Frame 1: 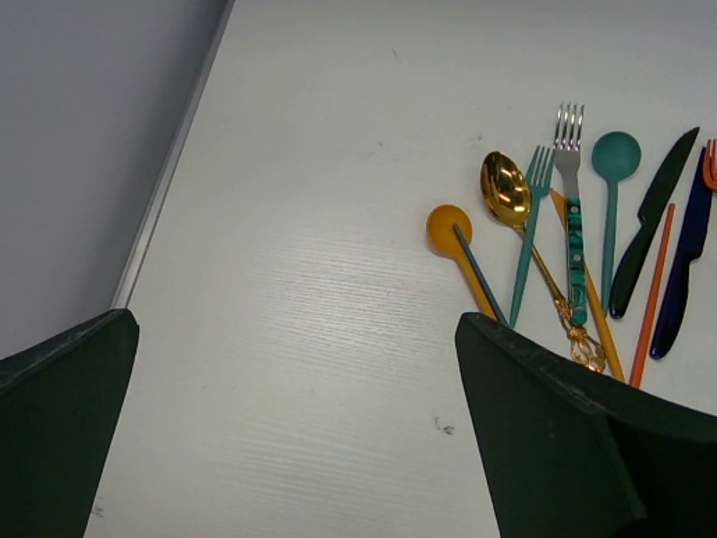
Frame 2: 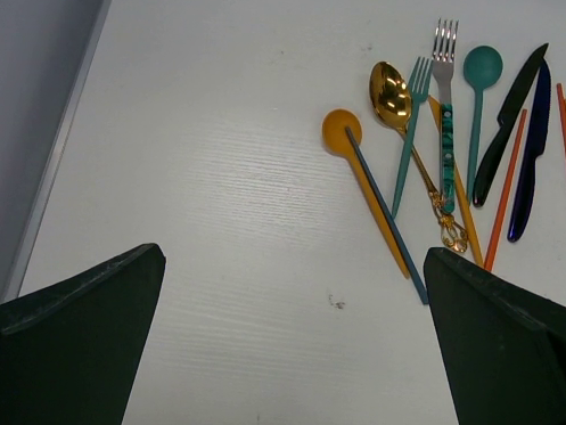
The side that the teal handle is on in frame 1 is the right.
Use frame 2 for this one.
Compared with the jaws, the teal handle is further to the right in the image.
